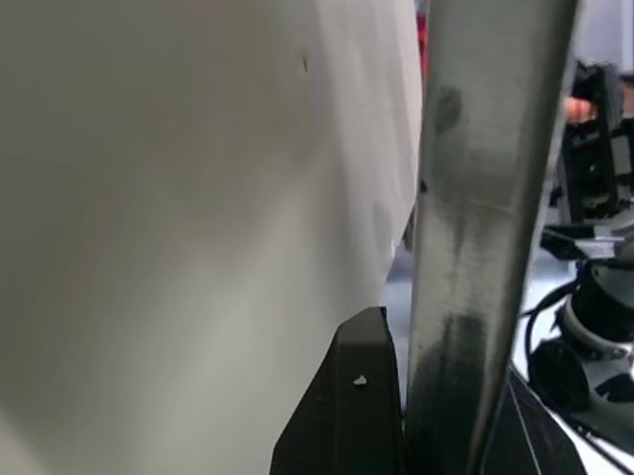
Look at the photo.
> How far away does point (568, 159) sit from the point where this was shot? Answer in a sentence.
The range from the camera to point (568, 159) is 29.7 cm.
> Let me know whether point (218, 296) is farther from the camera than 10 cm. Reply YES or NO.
YES
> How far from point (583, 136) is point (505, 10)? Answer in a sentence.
Measured in 3D, the distance from point (505, 10) to point (583, 136) is 28.2 cm.
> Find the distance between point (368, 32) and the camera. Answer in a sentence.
From the lens, point (368, 32) is about 38.8 cm away.
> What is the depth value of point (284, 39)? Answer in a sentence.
From the viewpoint of this photo, point (284, 39) is 23.2 cm away.
